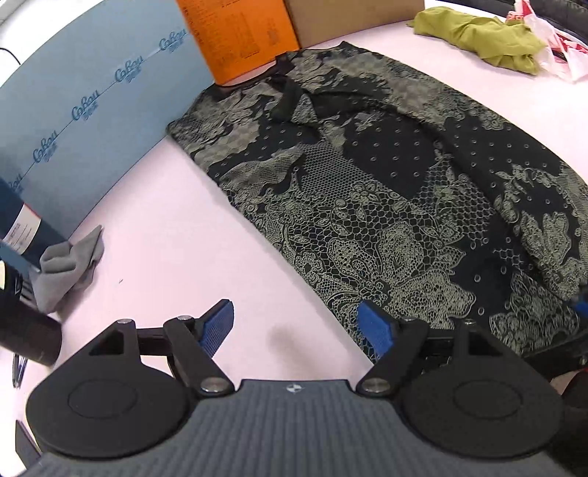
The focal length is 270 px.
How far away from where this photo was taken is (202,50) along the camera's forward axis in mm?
389

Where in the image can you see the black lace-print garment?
(386, 191)

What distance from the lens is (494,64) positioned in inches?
11.74

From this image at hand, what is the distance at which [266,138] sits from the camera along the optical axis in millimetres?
309

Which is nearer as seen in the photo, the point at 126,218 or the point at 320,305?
the point at 320,305

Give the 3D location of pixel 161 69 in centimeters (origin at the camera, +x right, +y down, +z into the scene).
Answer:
(-20.9, -26.8, 33.3)

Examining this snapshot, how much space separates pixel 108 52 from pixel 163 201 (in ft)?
0.825

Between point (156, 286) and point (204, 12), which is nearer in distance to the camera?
point (156, 286)

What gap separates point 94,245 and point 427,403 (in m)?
0.392

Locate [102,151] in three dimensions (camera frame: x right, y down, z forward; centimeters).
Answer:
(-29.0, -13.3, 32.4)

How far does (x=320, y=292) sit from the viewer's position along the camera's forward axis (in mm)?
190

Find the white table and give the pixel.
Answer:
(176, 235)

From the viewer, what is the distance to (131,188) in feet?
1.184

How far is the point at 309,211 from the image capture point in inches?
9.07

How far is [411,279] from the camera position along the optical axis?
0.583 ft

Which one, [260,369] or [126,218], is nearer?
[260,369]

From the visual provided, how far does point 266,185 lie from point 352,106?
14.4 cm

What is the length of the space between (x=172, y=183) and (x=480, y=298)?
1.168 ft

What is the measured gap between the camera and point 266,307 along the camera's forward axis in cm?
20.1
